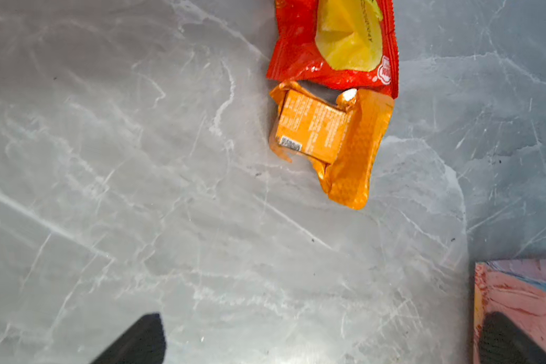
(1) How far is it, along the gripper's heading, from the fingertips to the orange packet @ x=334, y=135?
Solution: The along-axis distance from the fingertips to the orange packet @ x=334, y=135 works out to 135 mm.
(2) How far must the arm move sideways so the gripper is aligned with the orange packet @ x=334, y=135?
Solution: Measured sideways from the fingers, the position of the orange packet @ x=334, y=135 is 9 mm to the right.
